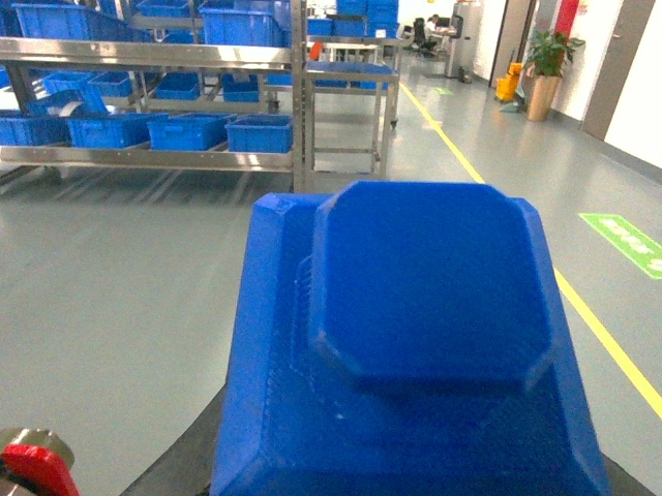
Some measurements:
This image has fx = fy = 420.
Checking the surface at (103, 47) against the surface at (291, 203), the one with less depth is the surface at (291, 203).
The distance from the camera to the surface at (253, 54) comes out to 82.0 in.
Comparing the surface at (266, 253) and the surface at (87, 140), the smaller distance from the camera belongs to the surface at (266, 253).
